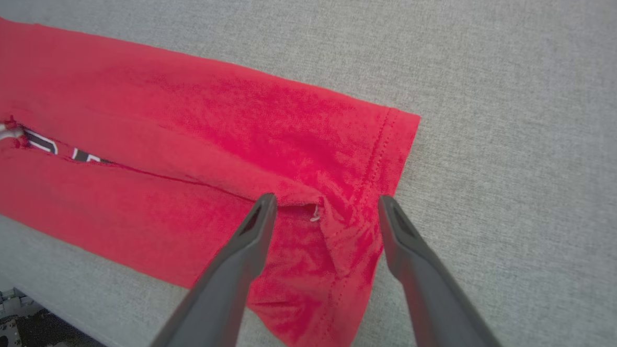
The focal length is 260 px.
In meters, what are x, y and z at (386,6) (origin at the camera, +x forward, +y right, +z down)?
(0.188, 0.058, -0.125)

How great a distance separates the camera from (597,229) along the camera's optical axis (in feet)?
0.41

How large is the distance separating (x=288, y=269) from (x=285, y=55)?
0.471 feet

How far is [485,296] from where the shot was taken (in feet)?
0.41

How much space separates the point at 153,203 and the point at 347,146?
0.12 m

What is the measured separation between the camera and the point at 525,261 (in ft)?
0.41

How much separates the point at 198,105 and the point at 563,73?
0.24 metres

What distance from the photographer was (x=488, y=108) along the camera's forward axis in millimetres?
153

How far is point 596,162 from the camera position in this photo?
0.14m

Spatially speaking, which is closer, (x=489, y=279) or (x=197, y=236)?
(x=489, y=279)

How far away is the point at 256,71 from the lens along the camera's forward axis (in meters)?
0.17

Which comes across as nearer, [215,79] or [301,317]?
[301,317]

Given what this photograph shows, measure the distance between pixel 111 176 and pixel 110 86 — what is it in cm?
7.1

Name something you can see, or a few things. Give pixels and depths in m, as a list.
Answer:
- garment [255, 142]: 0.159 m

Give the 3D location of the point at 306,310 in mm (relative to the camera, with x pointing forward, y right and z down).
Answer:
(133, -1, 72)

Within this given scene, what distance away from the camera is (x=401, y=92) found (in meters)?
0.16

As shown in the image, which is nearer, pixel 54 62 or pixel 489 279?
pixel 489 279

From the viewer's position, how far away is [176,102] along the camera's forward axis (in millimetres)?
176
